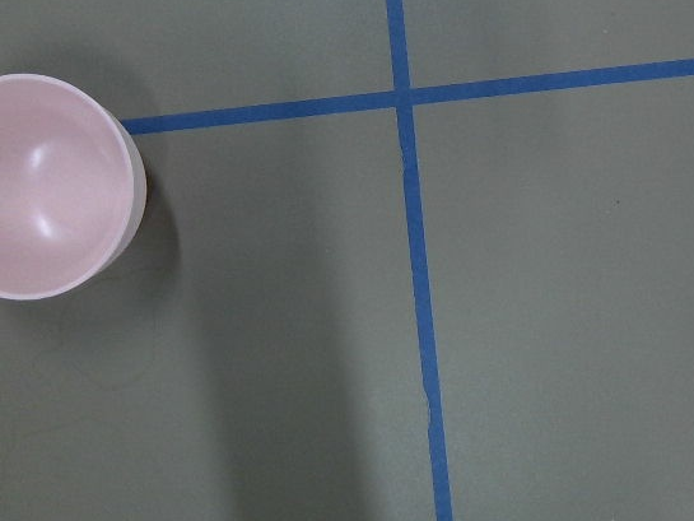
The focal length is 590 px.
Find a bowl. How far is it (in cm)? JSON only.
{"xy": [51, 203], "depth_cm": 36.5}
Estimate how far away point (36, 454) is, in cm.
37.3
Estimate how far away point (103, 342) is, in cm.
37.3
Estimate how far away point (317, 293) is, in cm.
37.0
